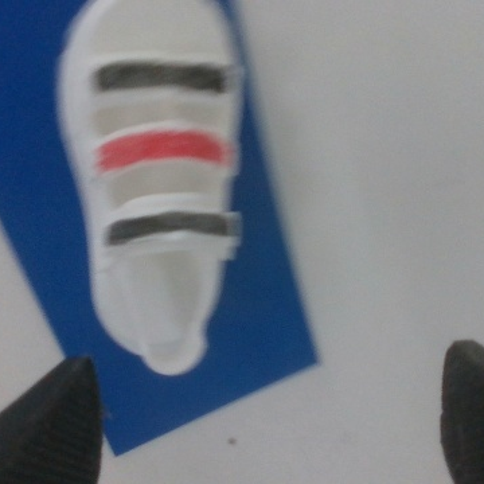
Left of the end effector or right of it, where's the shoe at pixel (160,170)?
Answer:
Left
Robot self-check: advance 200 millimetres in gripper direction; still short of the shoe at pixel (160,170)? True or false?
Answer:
False
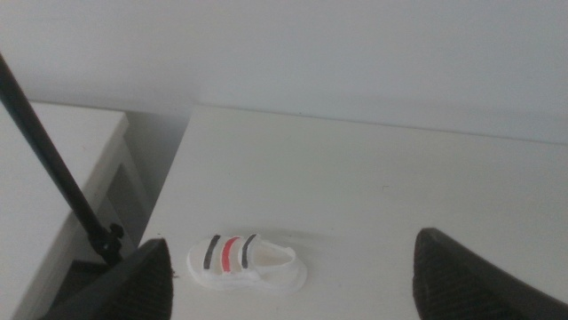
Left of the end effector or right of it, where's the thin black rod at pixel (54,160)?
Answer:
Left
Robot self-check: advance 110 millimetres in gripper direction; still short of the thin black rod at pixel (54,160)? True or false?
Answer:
True
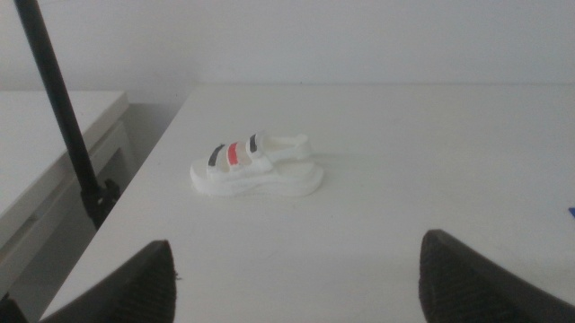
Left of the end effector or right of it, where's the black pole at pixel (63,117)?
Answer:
Left
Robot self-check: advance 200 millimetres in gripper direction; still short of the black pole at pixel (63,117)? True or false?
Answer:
True
